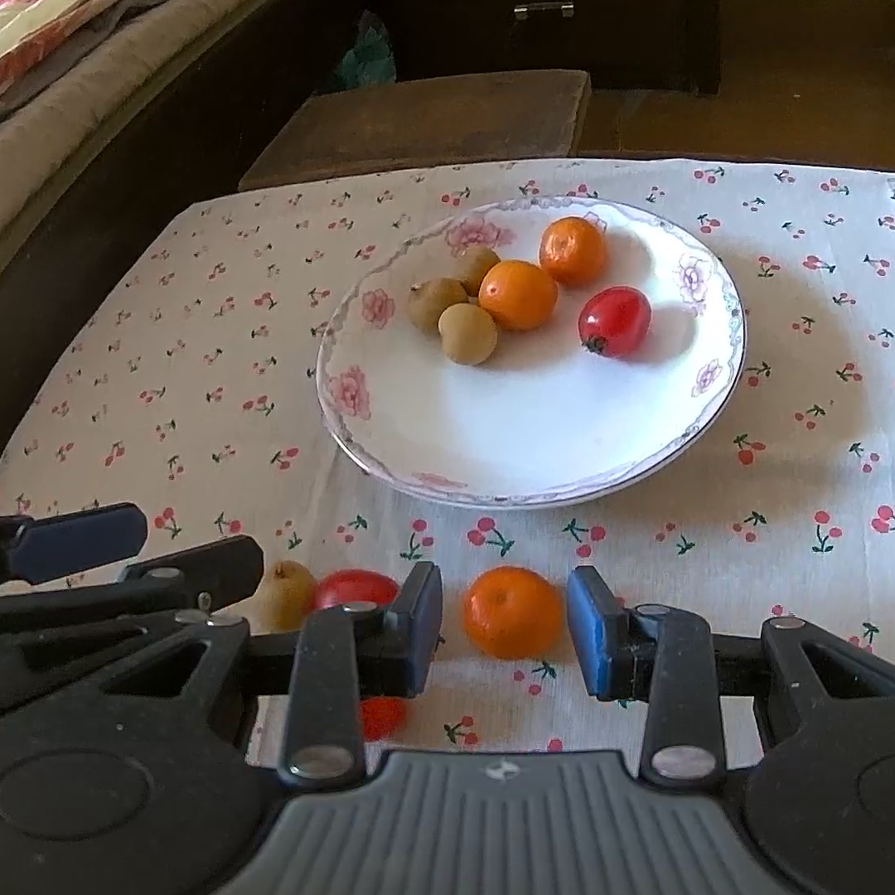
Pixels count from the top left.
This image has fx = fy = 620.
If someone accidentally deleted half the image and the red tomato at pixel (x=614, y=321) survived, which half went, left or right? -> left
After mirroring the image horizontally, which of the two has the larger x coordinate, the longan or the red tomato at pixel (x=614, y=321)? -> the longan
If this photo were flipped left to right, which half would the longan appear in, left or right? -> right
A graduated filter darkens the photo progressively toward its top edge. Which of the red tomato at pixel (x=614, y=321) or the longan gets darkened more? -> the red tomato
